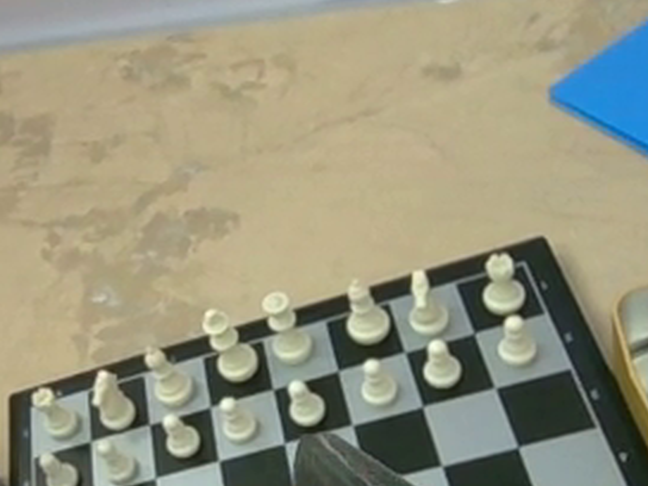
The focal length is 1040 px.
the surface at (5, 201) distance from lens: 67 centimetres
nearer the camera, the surface at (625, 420) or the surface at (296, 48): the surface at (625, 420)
3D dist the surface at (5, 201) to the surface at (296, 48): 21 centimetres
the surface at (520, 55) distance from lens: 64 centimetres
the surface at (60, 144) depth from viewpoint: 70 centimetres
